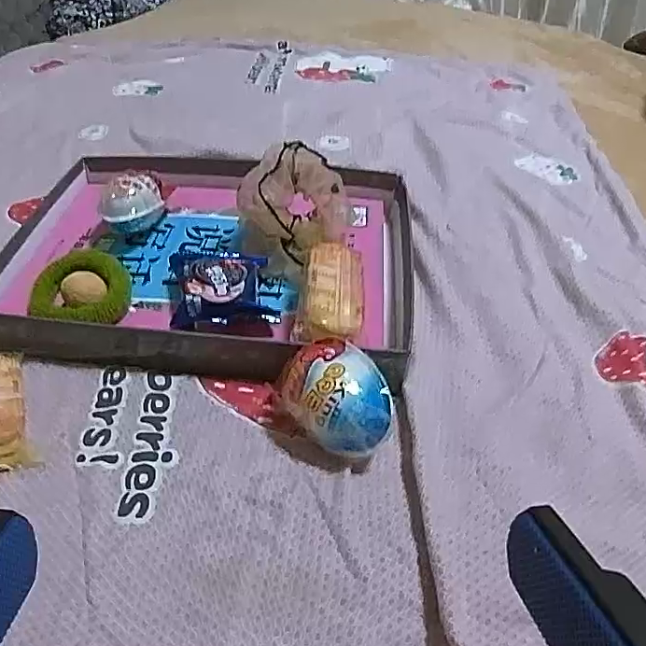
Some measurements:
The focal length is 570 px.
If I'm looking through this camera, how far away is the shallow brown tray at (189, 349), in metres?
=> The camera sees the shallow brown tray at (189, 349) at a depth of 0.349 metres.
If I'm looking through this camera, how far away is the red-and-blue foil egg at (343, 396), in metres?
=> The camera sees the red-and-blue foil egg at (343, 396) at a depth of 0.284 metres.
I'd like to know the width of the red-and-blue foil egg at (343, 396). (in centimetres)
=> The real width of the red-and-blue foil egg at (343, 396) is roughly 6.5 centimetres.
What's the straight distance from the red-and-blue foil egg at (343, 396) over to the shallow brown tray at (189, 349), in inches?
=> The 3D distance between the red-and-blue foil egg at (343, 396) and the shallow brown tray at (189, 349) comes to 4.4 inches.
